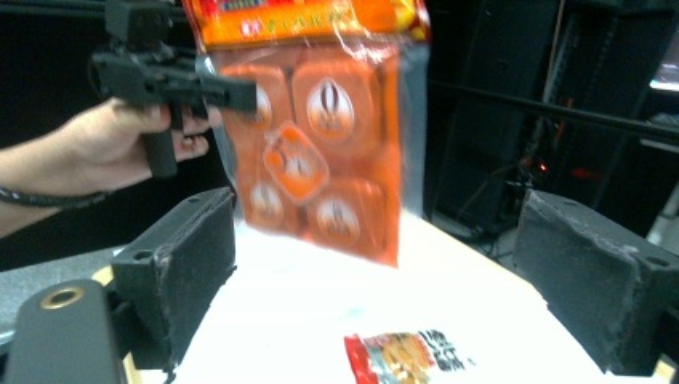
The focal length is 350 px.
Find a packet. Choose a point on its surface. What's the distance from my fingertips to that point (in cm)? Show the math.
Where the fingertips would meet: pixel (366, 211), depth ~ 11.2 cm
Packet: pixel (321, 154), depth ~ 24.6 cm
Forward = object depth - fingertip depth = 24.6 - 11.2 = 13.4 cm
Right of the fingertips ~ -2.1 cm
Down from the fingertips ~ -3.3 cm
Straight-line distance = sqrt(forward**2 + right**2 + down**2) = sqrt(13.4**2 + (-2.1)**2 + (-3.3)**2) = 14.0 cm
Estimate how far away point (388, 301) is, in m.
0.50
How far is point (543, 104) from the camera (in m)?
1.10
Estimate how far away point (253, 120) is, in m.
0.26
